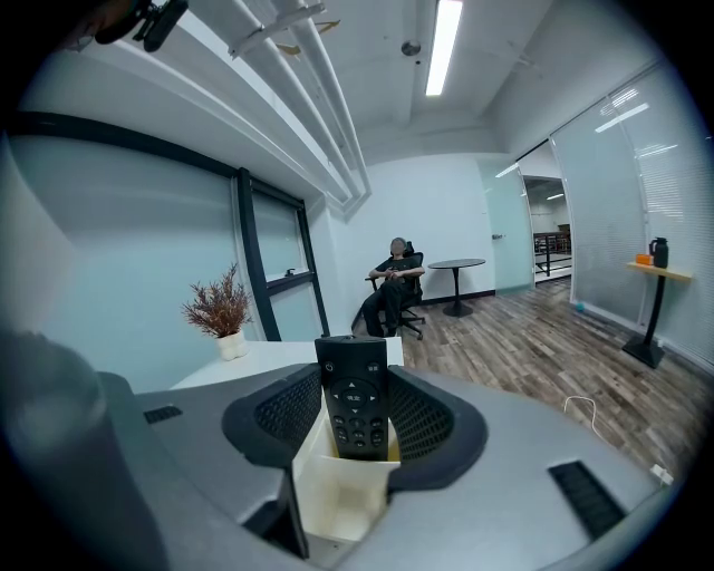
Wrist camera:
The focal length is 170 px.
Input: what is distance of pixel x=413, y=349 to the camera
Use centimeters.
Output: Pixel x=413, y=349 sits about 165.8 cm away.
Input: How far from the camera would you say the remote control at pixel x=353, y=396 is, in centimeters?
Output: Looks like 9.3 cm.
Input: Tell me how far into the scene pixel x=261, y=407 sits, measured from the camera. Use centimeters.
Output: Close to 5.1 cm.
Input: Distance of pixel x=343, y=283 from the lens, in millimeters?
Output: Estimated at 2116 mm.
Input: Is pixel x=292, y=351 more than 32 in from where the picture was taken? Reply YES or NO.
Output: NO
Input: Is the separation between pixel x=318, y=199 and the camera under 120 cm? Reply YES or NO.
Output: NO
